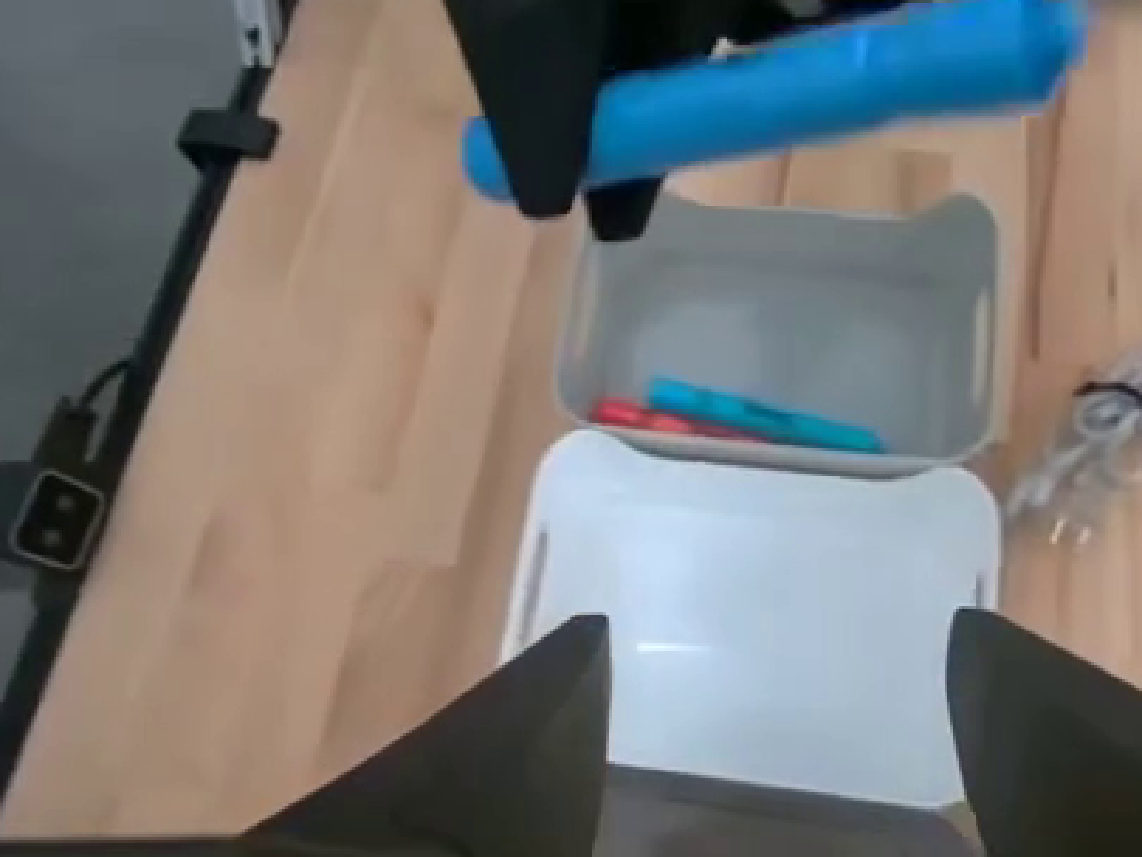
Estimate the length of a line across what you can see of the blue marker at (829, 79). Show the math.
Physical size ≈ 8.4 cm
Opposite edges: (593, 123), (1081, 33)
Apparent size = √((1081 − 593)² + (123 − 33)²) = 496 px
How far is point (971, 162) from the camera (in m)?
0.527
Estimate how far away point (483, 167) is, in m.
0.185
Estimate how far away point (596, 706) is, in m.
0.092
